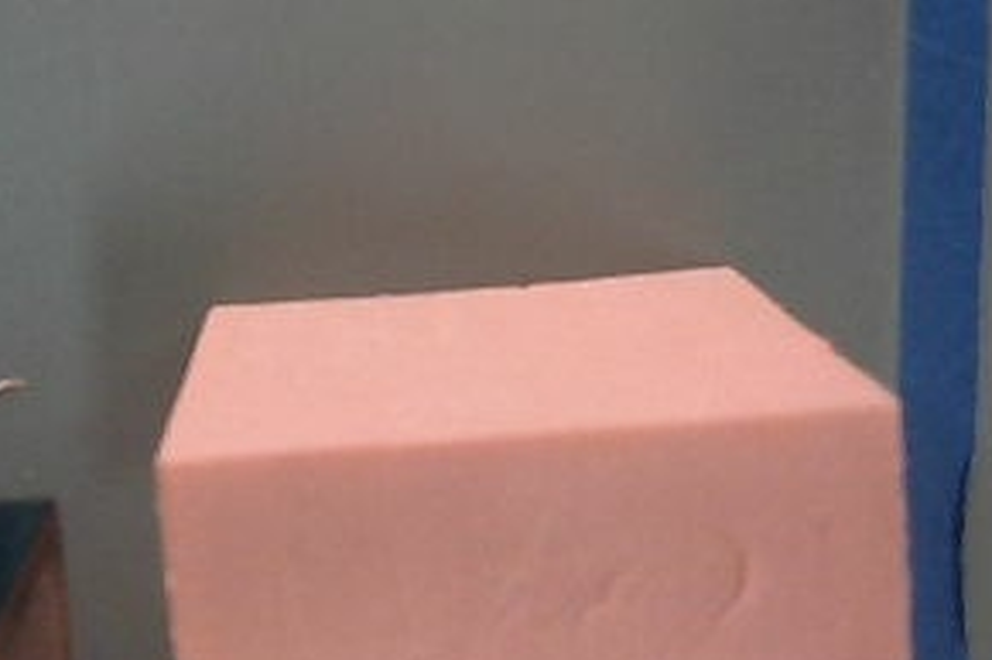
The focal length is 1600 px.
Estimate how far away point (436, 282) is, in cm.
18.8
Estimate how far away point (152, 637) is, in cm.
19.2
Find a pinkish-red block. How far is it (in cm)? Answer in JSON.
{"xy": [538, 562], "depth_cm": 12.9}
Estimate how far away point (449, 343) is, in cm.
16.3
